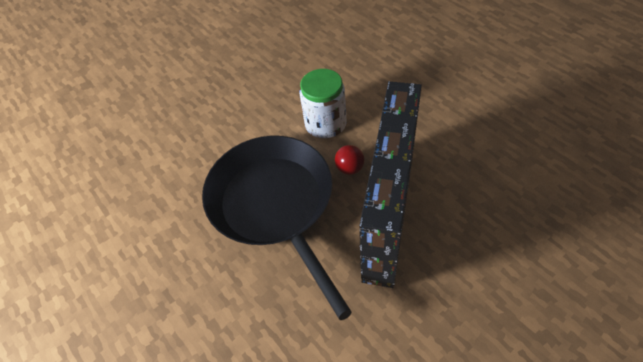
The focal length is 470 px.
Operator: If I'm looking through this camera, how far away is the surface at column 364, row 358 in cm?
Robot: Approximately 71.7 centimetres
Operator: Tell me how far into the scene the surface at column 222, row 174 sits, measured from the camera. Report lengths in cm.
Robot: Approximately 90.7 centimetres
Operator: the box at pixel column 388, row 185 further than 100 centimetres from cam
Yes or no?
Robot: No
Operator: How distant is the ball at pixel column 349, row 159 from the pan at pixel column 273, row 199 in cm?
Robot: Approximately 16.4 centimetres
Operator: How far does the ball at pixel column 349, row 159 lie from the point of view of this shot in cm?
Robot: Approximately 86.8 centimetres
